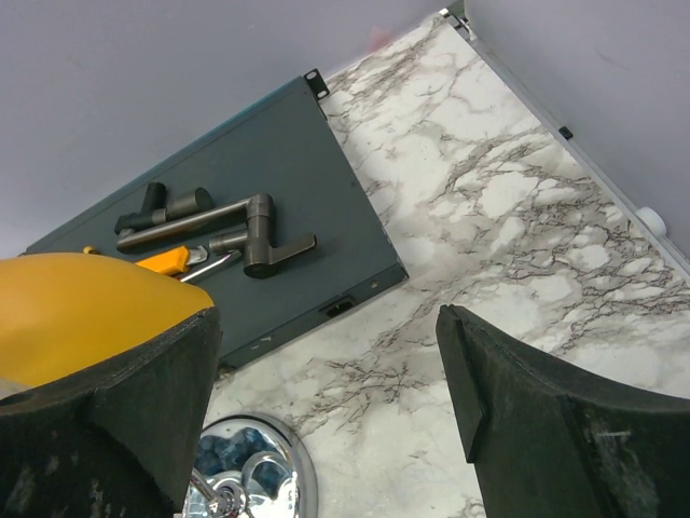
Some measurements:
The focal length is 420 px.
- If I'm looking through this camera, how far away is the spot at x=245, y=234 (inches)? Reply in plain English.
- The spot at x=245, y=234 lies at roughly 16.0 inches from the camera.
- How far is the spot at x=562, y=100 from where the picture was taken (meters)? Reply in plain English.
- The camera is separated from the spot at x=562, y=100 by 0.431 meters.
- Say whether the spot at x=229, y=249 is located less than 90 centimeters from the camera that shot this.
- yes
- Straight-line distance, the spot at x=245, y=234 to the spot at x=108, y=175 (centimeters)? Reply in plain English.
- The estimated distance from the spot at x=108, y=175 to the spot at x=245, y=234 is 28.4 centimeters.
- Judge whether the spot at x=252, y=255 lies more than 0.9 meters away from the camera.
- no
